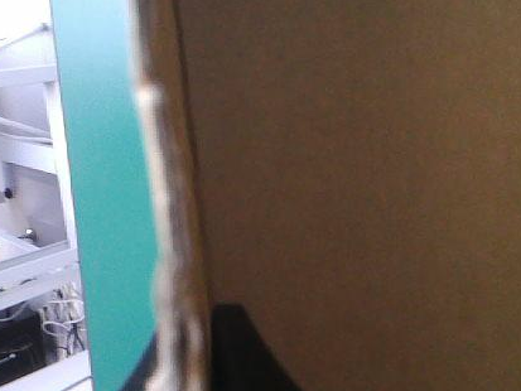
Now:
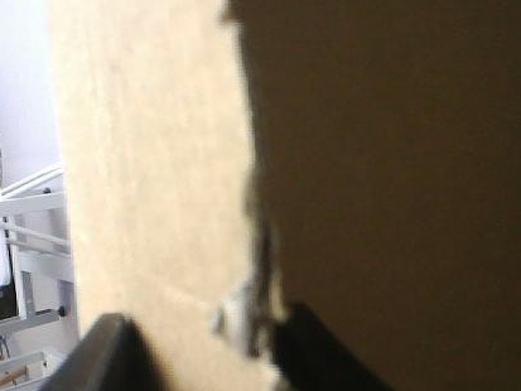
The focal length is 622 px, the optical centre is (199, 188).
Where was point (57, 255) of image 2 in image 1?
[0, 135]
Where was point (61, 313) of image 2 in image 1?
[7, 195]
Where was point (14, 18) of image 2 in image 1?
out of view
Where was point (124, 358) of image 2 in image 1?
on the gripper
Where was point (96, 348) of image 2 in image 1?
on the gripper
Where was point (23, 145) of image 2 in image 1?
out of view
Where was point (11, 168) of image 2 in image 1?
out of view
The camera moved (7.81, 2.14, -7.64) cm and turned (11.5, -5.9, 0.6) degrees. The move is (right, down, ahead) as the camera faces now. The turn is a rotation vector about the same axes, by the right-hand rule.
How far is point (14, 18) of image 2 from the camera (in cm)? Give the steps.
Same point in image 1: out of view, so can't triangulate
Estimated depth ≈ 353.3 cm
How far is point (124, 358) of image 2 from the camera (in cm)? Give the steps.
Same point in image 1: it moves with the camera, so can't triangulate
Estimated depth ≈ 10.0 cm
